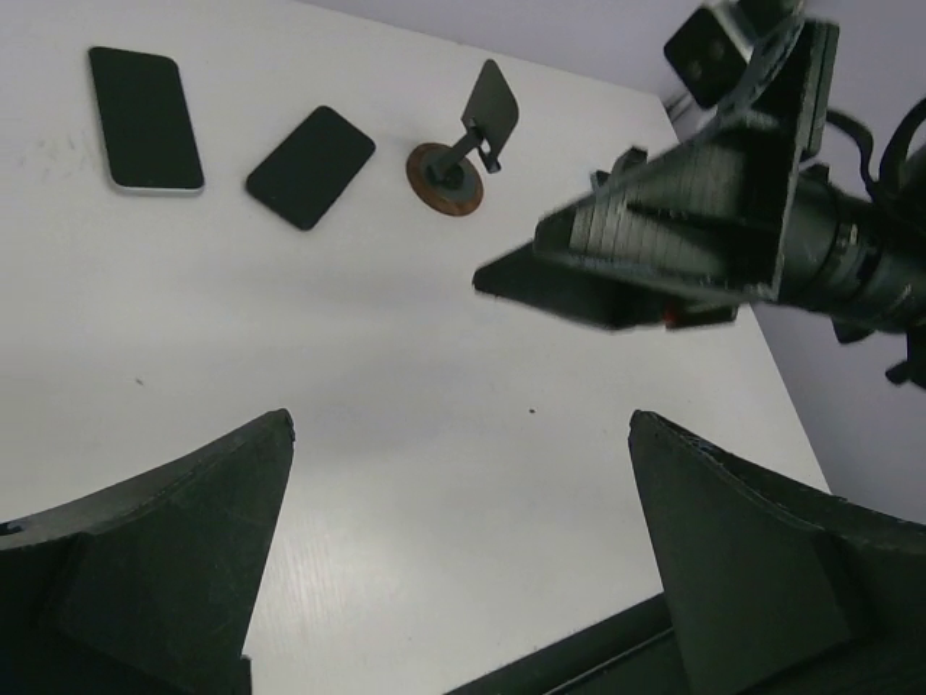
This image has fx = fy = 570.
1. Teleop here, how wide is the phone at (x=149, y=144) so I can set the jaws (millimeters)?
about 71 mm
